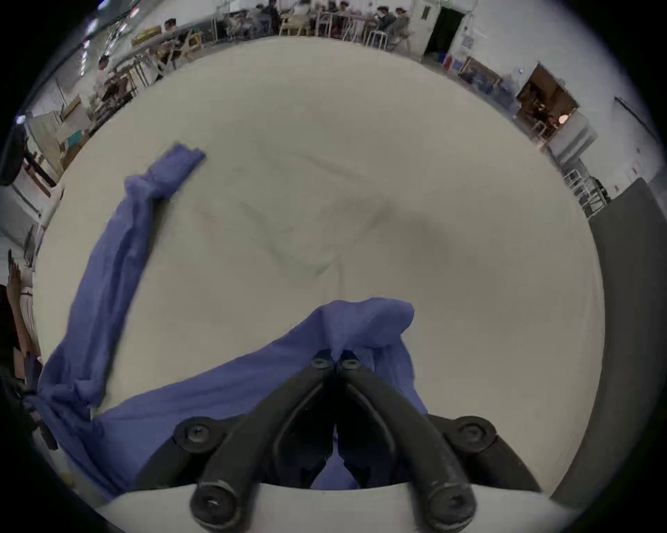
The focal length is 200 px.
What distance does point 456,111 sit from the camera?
0.343 metres
